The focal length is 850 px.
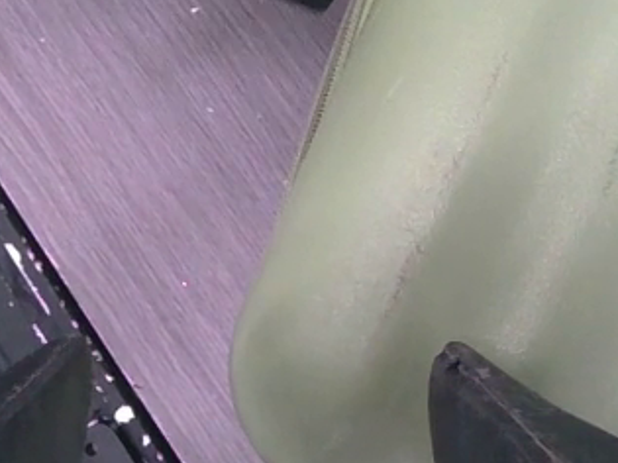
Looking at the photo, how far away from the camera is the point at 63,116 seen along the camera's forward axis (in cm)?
41.5

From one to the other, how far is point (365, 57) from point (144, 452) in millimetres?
286

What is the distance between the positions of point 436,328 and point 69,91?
30.8 cm

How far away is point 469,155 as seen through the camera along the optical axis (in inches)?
6.06

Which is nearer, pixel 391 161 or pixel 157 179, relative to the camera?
pixel 391 161

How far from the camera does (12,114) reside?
41.7cm

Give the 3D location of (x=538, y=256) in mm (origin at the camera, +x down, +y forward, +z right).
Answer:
(4, 152, 40)

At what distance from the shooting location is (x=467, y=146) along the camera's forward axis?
154 millimetres

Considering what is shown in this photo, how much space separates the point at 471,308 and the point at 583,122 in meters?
0.038

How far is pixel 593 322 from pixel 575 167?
0.027 metres

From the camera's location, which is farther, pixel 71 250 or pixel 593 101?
pixel 71 250

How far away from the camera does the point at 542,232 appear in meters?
0.152

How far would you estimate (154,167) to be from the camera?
0.409 metres

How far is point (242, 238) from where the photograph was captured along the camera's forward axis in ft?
1.325

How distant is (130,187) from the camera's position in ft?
1.346

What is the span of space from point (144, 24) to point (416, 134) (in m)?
0.287

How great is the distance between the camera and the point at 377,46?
16.7 centimetres

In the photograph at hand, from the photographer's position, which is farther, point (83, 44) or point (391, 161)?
point (83, 44)

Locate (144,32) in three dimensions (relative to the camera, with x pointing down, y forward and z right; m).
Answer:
(-0.097, 0.414, -0.081)

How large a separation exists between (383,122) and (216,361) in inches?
10.27

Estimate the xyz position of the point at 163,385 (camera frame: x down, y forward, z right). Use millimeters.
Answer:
(74, 403, -70)
